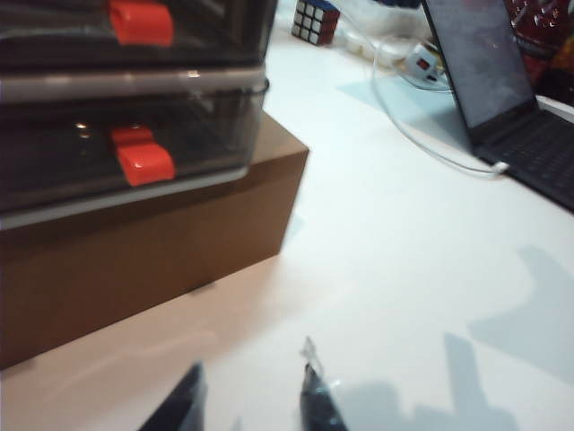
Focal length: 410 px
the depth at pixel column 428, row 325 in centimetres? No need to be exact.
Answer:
29 cm.
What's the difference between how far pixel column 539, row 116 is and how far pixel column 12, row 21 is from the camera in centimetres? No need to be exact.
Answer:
55 cm.
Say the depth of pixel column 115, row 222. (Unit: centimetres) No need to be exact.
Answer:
20 cm.
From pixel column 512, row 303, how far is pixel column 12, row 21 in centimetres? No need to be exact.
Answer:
36 cm.
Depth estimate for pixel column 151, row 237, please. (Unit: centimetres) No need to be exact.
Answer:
22 cm.
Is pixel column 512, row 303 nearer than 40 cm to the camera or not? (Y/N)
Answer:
Y.
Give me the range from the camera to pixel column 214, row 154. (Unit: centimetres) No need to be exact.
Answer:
21 cm.
